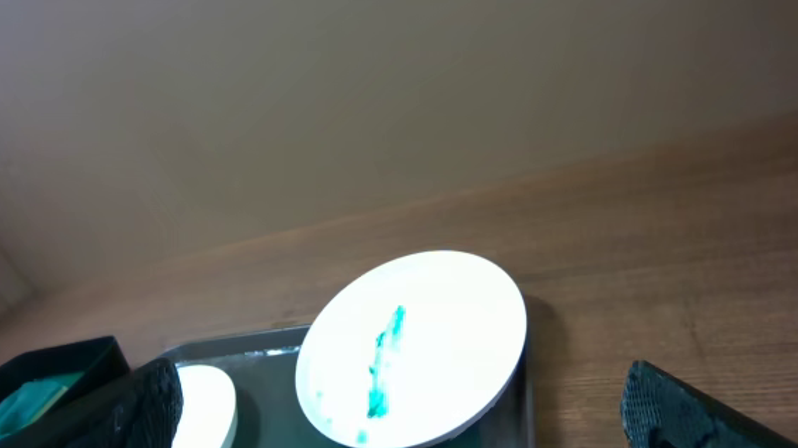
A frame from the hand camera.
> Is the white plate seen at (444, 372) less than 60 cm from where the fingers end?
yes
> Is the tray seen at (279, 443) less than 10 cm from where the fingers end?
no
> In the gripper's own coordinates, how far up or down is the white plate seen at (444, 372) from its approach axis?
down: 16.9 cm
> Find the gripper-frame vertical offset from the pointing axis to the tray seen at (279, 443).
down: 22.4 cm
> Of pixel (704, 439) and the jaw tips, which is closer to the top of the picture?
the jaw tips
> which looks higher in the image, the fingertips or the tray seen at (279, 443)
the fingertips
